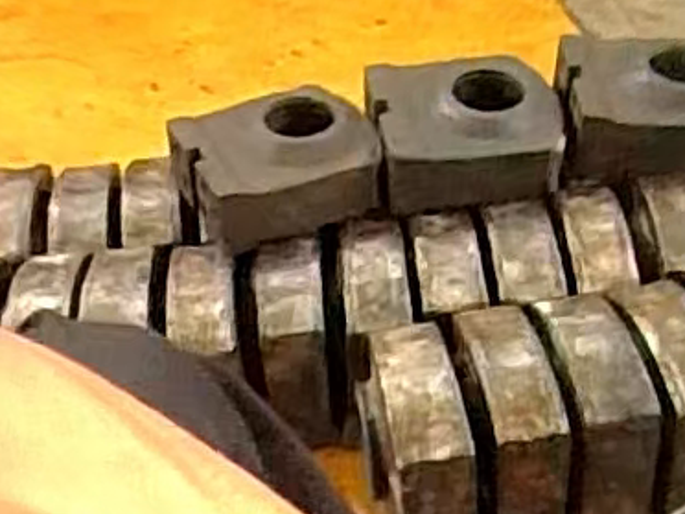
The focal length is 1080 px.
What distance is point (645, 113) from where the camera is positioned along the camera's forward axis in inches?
41.58

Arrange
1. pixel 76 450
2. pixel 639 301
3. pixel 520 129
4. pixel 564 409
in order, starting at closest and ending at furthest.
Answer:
pixel 76 450, pixel 564 409, pixel 639 301, pixel 520 129

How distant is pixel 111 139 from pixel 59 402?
52.72 inches

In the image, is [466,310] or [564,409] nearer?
[564,409]

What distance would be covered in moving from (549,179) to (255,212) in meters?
0.29

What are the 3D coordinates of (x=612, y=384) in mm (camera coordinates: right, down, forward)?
(221, 104, 872)

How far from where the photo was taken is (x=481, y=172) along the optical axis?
104.9 cm

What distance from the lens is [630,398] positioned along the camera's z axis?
2.823ft

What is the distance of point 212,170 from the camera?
3.459 feet

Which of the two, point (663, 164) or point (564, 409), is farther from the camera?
point (663, 164)

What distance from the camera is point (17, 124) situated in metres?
1.63

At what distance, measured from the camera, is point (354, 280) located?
1.01m

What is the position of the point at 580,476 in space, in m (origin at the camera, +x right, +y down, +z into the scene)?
(0.201, 0.184, 0.896)

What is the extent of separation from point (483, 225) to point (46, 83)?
888mm

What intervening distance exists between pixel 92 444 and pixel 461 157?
2.542 ft

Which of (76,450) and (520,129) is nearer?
(76,450)

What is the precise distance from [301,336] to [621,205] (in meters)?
0.34

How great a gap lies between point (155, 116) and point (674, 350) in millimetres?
955

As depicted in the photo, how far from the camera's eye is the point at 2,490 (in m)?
0.29

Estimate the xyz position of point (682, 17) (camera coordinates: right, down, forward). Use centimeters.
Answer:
(54.5, -38.4, 170.1)

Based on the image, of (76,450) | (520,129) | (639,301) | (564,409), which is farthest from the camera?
(520,129)

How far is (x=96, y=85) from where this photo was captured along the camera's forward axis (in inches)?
65.67

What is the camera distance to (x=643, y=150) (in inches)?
41.90
